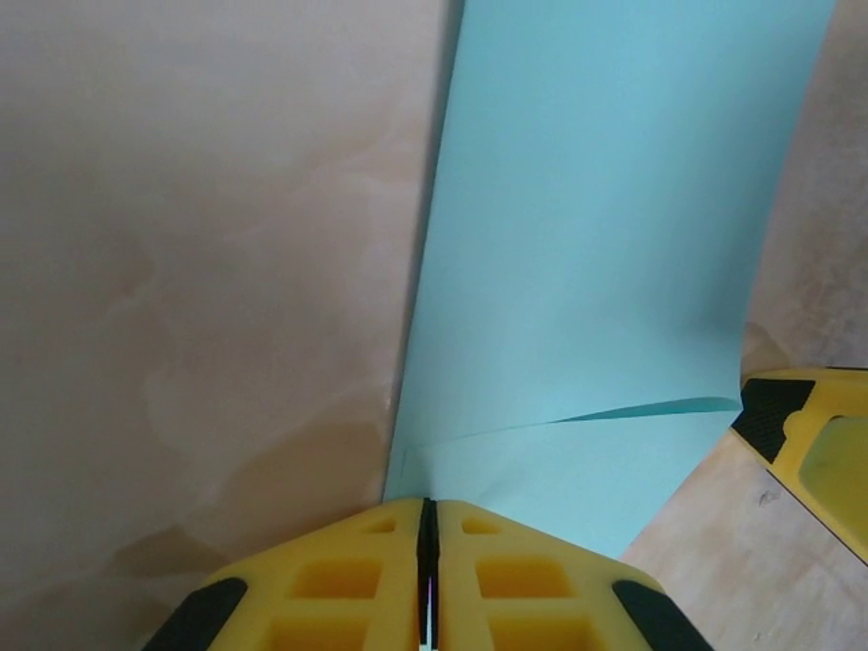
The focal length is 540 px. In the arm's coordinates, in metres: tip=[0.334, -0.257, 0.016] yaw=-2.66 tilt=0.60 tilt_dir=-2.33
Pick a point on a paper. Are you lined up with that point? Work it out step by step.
Paper: at (616, 132)
Where the gripper would land, going straight down: (425, 520)
Error right in the picture ~ 0.037 m
Error up in the picture ~ 0.067 m
Picture right, in the arm's axes = (cos(yaw), sin(yaw)) = (cos(-2.66), sin(-2.66)) = (-0.886, -0.463)
Picture up, in the arm's axes = (-sin(yaw), cos(yaw)) = (0.463, -0.886)
Move = error right * picture right + error up * picture up = 0.037 * (-0.886, -0.463) + 0.067 * (0.463, -0.886) = (-0.002, -0.076) m
Goal = tip + move = (0.334, -0.257) + (-0.002, -0.076) = (0.332, -0.333) m
Length of the move = sqrt((-0.002)**2 + (-0.076)**2) = 0.076 m
Lined up (within 0.02 m)? 0.076 >= 0.02, so no
